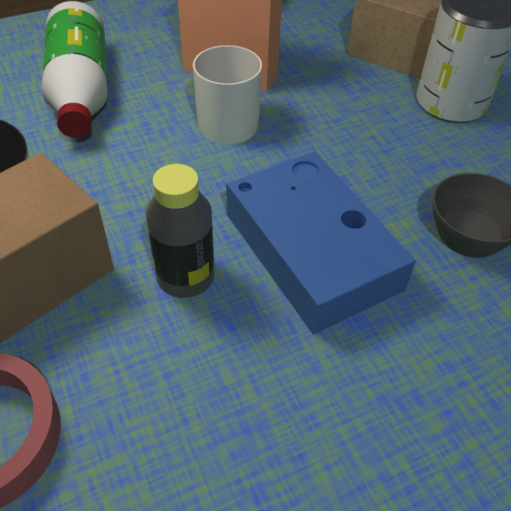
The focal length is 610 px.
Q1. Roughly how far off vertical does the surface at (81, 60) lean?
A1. about 68°

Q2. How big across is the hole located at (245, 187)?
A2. about 0.01 m

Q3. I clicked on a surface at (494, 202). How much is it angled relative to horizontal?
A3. about 68°

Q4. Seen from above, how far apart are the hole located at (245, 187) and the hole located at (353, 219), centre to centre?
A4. about 0.09 m

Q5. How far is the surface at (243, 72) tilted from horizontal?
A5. about 89°

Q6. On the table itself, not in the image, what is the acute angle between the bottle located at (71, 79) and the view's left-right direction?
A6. about 80°

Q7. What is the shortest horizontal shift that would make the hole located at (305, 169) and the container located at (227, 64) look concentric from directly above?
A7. about 0.13 m

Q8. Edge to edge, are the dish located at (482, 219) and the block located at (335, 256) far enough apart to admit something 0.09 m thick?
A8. no

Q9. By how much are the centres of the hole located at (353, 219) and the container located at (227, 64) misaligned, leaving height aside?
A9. about 0.19 m

